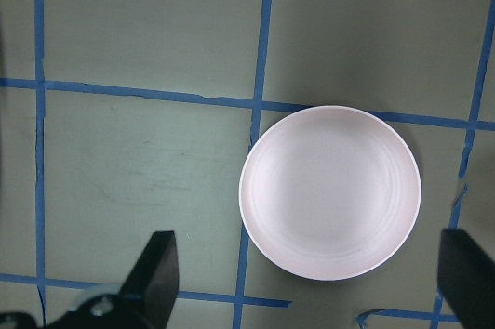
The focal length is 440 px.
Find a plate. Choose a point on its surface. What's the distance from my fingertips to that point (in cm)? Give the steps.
Where the fingertips would meet: pixel (306, 241), depth ~ 15.9 cm
Plate: pixel (330, 181), depth ~ 49.4 cm
Ahead = object depth - fingertip depth = 49.4 - 15.9 = 33.5 cm
Right of the fingertips ~ 5.1 cm
Down from the fingertips ~ 1.3 cm
Total distance = sqrt(ahead**2 + right**2 + down**2) = sqrt(33.5**2 + 5.1**2 + 1.3**2) = 33.9 cm
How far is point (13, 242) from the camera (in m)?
0.513
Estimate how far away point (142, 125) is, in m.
0.487
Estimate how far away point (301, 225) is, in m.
0.502
